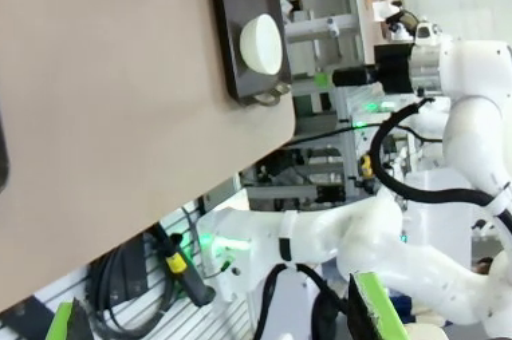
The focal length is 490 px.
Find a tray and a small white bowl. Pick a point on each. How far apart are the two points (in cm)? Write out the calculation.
Tray: pixel (241, 0), depth ≈ 94.0 cm
Small white bowl: pixel (259, 38), depth ≈ 87.2 cm
Difference across the image ≈ 8.9 cm
Depth difference = 94.0 - 87.2 = 6.8 cm
Distance = √(difference across the image² + depth difference²) = √(8.9² + 6.8²) = 11.2 cm
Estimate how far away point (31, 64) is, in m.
0.492
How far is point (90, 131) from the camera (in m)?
0.562
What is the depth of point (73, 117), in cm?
53.9
